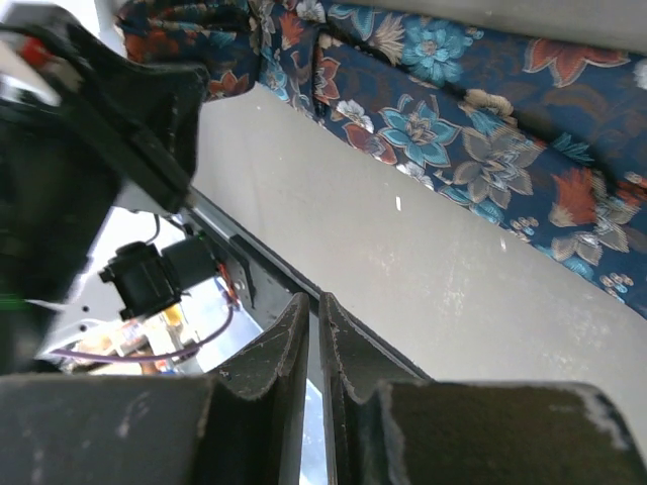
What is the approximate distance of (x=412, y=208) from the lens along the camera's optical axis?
0.690ft

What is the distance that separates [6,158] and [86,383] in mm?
145

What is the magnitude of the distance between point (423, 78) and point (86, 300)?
0.423m

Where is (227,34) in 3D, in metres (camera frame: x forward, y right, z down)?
(0.230, -0.056, -0.123)

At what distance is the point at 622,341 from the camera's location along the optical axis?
148 mm

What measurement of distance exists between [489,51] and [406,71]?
0.041m

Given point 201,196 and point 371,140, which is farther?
point 201,196

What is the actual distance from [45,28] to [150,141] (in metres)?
0.052

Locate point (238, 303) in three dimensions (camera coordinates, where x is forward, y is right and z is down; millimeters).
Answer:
(573, -123, 84)

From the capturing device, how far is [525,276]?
171 mm

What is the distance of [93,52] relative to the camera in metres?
0.149

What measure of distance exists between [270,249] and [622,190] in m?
0.322

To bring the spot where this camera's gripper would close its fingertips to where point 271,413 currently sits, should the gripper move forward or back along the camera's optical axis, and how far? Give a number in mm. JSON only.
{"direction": "back", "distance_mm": 104}

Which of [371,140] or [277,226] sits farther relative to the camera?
[277,226]

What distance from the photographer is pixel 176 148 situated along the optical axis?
0.209m

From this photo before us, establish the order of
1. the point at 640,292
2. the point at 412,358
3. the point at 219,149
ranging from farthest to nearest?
the point at 219,149
the point at 412,358
the point at 640,292

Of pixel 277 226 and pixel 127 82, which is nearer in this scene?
pixel 127 82

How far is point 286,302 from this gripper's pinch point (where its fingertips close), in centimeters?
27.2

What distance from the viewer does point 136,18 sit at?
0.202m

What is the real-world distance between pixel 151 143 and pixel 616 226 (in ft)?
0.580

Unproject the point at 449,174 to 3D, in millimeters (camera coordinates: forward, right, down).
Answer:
(165, 53, -30)

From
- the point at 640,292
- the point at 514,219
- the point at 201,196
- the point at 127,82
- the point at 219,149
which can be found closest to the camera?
the point at 640,292

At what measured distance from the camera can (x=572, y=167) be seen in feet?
0.416

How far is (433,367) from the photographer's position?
256 millimetres

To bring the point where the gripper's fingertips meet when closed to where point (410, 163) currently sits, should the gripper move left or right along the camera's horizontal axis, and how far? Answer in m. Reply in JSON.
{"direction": "right", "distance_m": 0.044}

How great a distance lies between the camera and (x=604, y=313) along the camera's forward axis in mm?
149

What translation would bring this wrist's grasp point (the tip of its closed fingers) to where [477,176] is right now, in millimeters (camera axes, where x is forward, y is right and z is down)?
(6, 64, -47)
